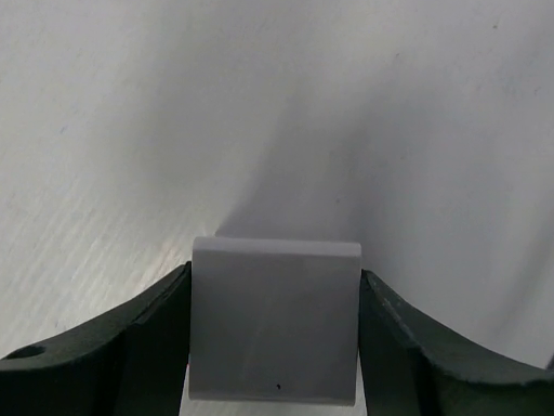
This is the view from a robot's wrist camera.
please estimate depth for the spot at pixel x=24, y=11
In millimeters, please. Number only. 171
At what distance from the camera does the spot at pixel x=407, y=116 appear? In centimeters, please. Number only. 17.0
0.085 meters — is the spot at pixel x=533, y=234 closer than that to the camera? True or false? false
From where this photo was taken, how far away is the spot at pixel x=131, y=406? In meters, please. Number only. 0.086
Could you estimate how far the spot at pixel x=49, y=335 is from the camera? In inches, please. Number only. 6.6
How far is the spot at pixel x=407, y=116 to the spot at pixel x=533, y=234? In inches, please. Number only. 2.8
